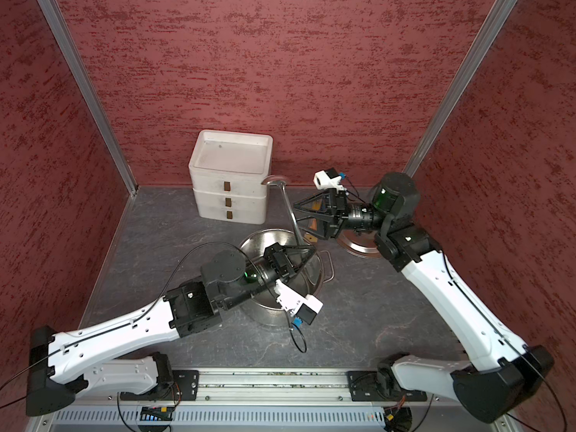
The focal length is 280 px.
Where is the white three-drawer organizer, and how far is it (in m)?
(228, 171), 0.943 m
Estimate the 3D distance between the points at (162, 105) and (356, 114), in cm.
68.7
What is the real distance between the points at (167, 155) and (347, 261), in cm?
81.5
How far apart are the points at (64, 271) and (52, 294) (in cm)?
7.4
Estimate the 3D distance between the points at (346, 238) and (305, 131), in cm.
43.3
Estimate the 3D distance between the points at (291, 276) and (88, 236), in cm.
77.2
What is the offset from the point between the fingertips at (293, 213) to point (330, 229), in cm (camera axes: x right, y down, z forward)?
7.1, 3.1, -1.8
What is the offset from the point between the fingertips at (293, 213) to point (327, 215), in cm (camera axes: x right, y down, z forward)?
5.3, 0.2, -6.0
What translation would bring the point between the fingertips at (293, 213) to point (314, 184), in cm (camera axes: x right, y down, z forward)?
5.5, -6.7, 5.4
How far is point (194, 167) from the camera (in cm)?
95.4
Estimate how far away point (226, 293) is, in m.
0.444
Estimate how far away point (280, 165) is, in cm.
118.4
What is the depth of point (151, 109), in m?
0.985
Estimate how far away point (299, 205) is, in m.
0.550
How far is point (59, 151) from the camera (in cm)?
80.7
